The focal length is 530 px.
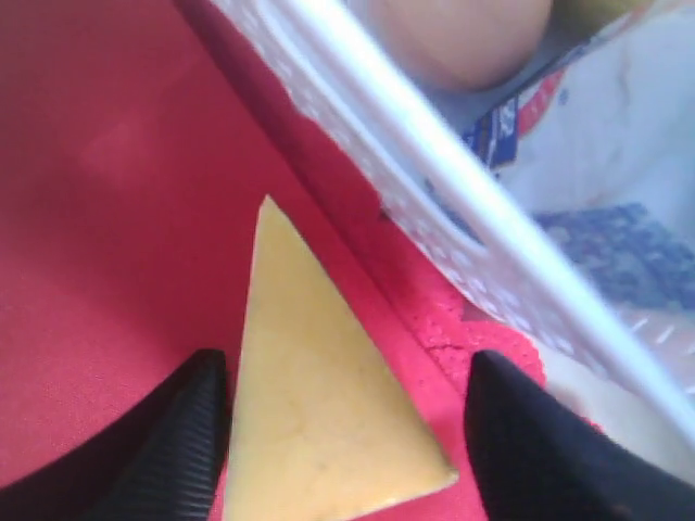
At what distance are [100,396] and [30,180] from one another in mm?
54

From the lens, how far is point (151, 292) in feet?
0.430

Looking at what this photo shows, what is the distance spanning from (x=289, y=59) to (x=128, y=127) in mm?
53

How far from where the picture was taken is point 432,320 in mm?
140

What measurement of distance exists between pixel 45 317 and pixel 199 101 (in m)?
0.063

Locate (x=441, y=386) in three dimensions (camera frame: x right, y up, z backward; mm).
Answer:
(25, -38, -140)

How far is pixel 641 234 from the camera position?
6.9 centimetres

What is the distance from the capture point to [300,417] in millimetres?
107

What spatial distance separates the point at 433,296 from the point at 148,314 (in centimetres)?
7.2

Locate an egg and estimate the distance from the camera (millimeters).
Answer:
(456,33), 110 millimeters

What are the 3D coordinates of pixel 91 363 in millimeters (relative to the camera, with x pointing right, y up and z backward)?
(-61, -30, -129)

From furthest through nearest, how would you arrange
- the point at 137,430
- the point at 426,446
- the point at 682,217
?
the point at 426,446 > the point at 137,430 > the point at 682,217

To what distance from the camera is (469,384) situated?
4.59 inches

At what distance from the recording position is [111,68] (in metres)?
0.128

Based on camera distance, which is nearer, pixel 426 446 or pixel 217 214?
pixel 426 446

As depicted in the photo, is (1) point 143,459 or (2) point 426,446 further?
(2) point 426,446

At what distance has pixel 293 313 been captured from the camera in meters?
0.115

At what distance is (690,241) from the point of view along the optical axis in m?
0.062
